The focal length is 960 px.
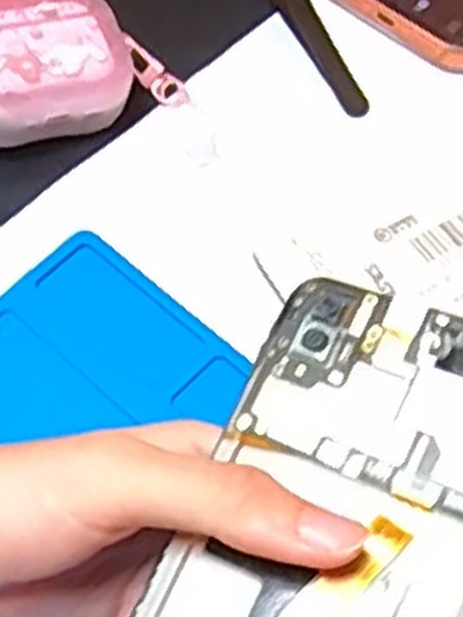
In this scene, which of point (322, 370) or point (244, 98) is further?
point (244, 98)

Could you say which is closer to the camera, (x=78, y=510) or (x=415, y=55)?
(x=78, y=510)

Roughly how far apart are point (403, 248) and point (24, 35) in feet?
0.50

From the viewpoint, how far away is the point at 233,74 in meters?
0.39

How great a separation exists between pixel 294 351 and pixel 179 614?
0.07 meters

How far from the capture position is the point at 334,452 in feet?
0.74

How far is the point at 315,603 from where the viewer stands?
21.4cm

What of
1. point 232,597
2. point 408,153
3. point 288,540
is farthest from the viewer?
point 408,153

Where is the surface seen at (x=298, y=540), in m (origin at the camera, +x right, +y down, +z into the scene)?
(0.014, 0.048, 0.197)

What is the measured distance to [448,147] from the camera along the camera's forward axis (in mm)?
366

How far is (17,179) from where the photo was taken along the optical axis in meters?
0.35

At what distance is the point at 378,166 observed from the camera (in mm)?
361

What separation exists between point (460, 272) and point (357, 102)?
0.09 metres

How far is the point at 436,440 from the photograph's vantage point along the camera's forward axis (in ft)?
0.73

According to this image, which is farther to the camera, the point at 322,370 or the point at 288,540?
the point at 322,370

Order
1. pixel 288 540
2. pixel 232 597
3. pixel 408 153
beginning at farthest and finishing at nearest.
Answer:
pixel 408 153 → pixel 232 597 → pixel 288 540

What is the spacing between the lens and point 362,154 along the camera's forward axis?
366 millimetres

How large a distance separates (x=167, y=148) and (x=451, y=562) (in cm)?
20.5

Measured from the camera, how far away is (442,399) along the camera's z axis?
0.23m

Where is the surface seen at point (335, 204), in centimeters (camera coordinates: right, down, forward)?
(3.6, -3.6, 34.9)

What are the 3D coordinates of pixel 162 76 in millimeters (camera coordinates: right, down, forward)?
(-27, -88, 378)

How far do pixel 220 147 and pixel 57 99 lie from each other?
0.06 m

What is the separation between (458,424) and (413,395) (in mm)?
12
